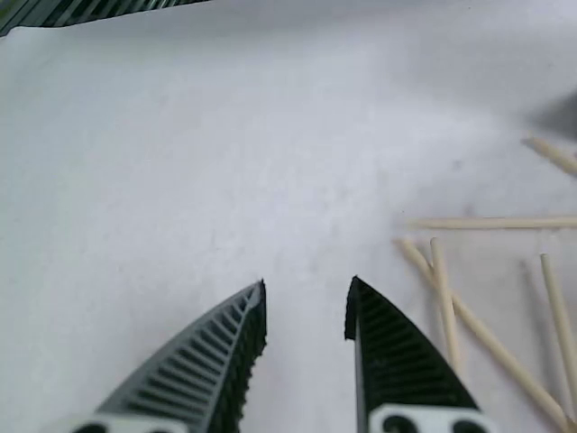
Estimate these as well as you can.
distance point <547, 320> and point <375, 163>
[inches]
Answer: 4.7 in.
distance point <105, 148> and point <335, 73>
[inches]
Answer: 7.3 in.
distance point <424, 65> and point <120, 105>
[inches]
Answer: 9.6 in.
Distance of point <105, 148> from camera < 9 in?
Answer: No.
